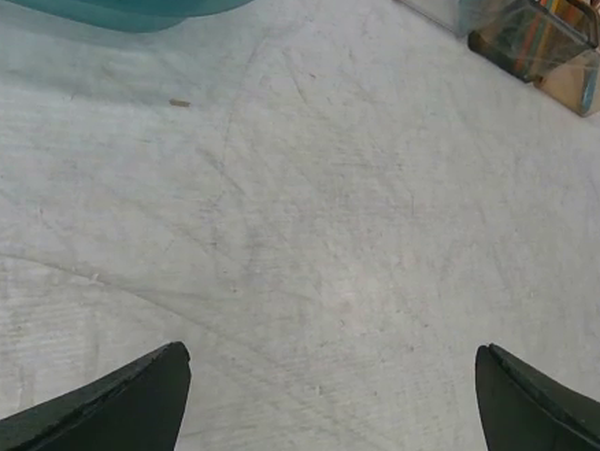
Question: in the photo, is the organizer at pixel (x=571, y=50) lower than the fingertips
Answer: No.

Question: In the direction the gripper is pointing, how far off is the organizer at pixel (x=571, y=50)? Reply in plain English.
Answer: 32.9 cm ahead.

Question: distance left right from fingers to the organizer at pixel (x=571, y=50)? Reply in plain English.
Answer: Maybe 17.1 cm to the right.

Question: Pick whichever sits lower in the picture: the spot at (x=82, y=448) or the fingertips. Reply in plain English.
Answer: In the picture, the spot at (x=82, y=448) appears lower than the fingertips.

